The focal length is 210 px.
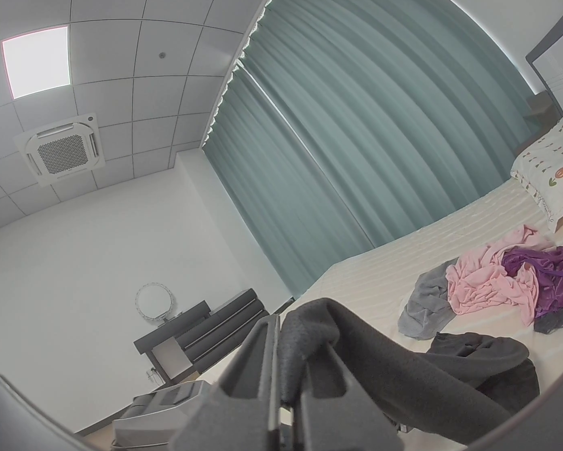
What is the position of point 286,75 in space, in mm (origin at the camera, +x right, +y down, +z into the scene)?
(50, -1433, 1721)

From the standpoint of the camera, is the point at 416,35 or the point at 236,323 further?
the point at 236,323

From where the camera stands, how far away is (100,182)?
238.9cm

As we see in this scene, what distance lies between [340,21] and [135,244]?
3.41m

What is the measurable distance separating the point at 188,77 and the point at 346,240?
2466 mm

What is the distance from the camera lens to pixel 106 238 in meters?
2.36

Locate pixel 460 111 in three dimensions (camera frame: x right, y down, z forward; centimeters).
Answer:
(118.0, -72.0, 98.9)

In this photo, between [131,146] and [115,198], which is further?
[115,198]

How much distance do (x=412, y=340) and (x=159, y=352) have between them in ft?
9.06

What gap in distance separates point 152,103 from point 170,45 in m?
0.72

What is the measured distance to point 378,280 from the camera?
97.4 centimetres

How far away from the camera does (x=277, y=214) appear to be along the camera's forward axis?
2598mm

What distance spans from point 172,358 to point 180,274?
3.633ft

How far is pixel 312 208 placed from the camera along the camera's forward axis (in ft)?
7.13

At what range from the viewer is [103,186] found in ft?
8.20

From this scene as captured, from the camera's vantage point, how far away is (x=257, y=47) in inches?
70.14

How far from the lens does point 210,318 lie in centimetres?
240.8

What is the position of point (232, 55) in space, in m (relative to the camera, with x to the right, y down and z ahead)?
(-0.569, -1.958, 1.945)

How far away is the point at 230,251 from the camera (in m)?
2.87

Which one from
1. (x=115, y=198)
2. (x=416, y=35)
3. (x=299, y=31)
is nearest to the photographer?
(x=416, y=35)

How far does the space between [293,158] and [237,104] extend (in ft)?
3.49

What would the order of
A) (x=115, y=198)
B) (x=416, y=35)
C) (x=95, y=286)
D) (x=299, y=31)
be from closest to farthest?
(x=416, y=35) < (x=299, y=31) < (x=95, y=286) < (x=115, y=198)

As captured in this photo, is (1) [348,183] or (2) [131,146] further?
(2) [131,146]
